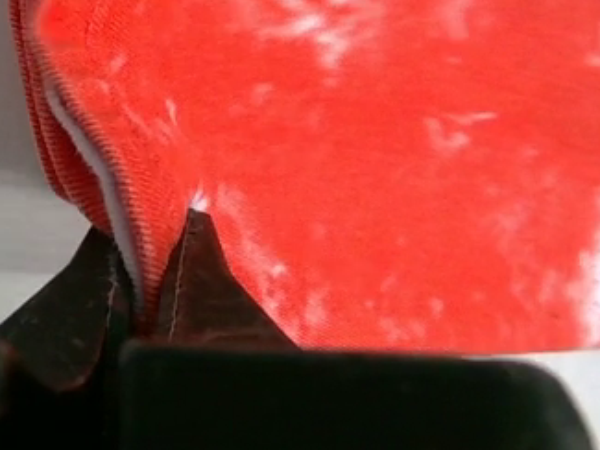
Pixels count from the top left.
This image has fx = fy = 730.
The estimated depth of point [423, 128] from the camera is 8 inches.
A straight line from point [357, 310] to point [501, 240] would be 2 inches long.
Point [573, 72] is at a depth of 9 inches.
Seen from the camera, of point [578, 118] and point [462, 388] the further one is point [578, 118].
